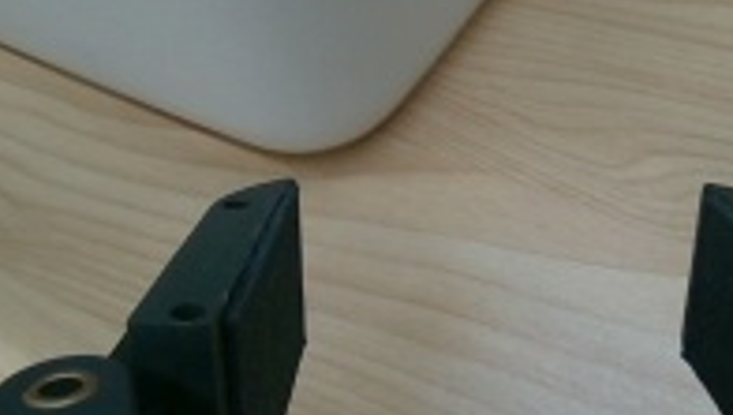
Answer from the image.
Depth-wise, of point (x=323, y=398) and point (x=282, y=323), the nearer is point (x=282, y=323).
The depth at point (x=510, y=39) is 253 millimetres.
Of point (x=319, y=117) and point (x=252, y=327), the one farther from the camera is point (x=319, y=117).
Measured from the camera, point (x=13, y=9) is 251 millimetres away.
From the lens, point (x=211, y=162) is about 243 millimetres away.
